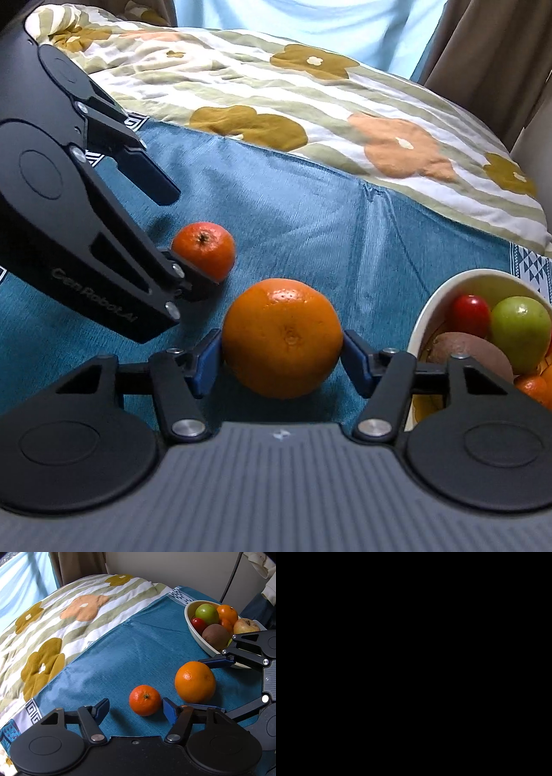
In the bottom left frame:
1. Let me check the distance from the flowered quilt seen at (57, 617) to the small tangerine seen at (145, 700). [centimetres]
69.3 cm.
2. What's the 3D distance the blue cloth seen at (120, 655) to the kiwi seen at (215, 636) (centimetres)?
16.6 cm.
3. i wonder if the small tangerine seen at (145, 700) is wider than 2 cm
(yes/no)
Yes.
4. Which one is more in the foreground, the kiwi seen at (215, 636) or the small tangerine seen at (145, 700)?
The small tangerine.
